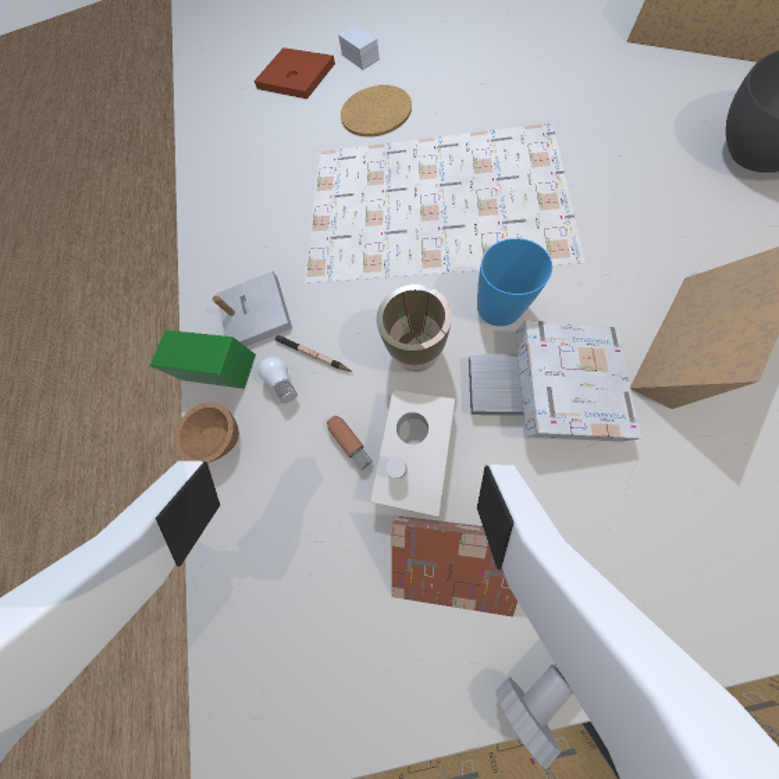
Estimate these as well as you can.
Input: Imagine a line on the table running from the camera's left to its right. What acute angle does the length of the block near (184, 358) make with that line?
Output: 10°.
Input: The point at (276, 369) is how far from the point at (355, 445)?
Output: 10.5 cm.
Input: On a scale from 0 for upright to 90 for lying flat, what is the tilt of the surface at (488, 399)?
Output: 90°.
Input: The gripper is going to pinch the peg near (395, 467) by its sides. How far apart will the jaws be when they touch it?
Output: 1.5 cm.
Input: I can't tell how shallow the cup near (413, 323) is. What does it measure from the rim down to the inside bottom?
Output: 5.8 cm.
